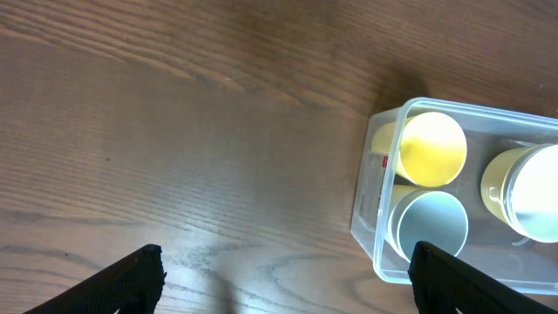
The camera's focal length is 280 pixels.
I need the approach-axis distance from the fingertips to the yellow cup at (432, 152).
Around 8.4 inches to go.

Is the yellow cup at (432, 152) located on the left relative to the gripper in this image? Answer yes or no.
no

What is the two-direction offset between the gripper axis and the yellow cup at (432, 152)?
Shift 6.6 inches to the right and 2.4 inches down.

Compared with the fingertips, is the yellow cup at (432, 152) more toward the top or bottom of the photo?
The yellow cup at (432, 152) is nearer the top of the photo than the fingertips.

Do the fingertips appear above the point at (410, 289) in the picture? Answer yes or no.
Yes.

